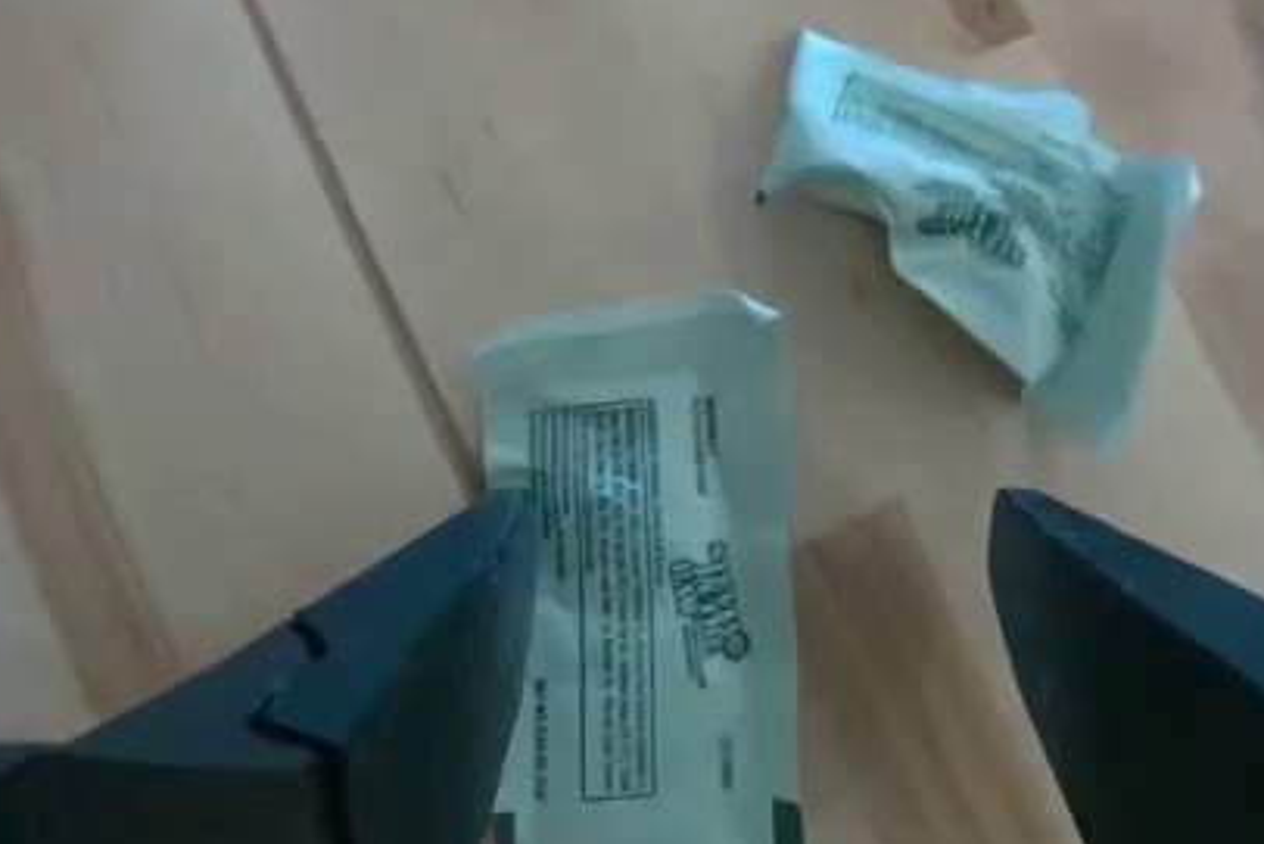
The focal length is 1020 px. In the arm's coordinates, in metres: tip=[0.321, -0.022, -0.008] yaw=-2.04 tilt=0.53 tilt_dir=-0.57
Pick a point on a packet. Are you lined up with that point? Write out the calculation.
Packet: at (639, 393)
Where the gripper would land: (786, 549)
Error right in the picture ≈ -0.016 m
Error up in the picture ≈ 0.016 m
Picture right, in the arm's axes = (cos(yaw), sin(yaw)) = (cos(-2.04), sin(-2.04)) = (-0.452, -0.892)
Picture up, in the arm's axes = (-sin(yaw), cos(yaw)) = (0.892, -0.452)
Move = error right × picture right + error up × picture up = -0.016 × (-0.452, -0.892) + 0.016 × (0.892, -0.452) = (0.022, 0.007) m
Target = tip + move = (0.321, -0.022) + (0.022, 0.007) = (0.343, -0.015) m
Length of the move = √(0.022² + 0.007²) = 0.023 m
Lined up (within 0.02 m)? 0.023 ≥ 0.02, so no
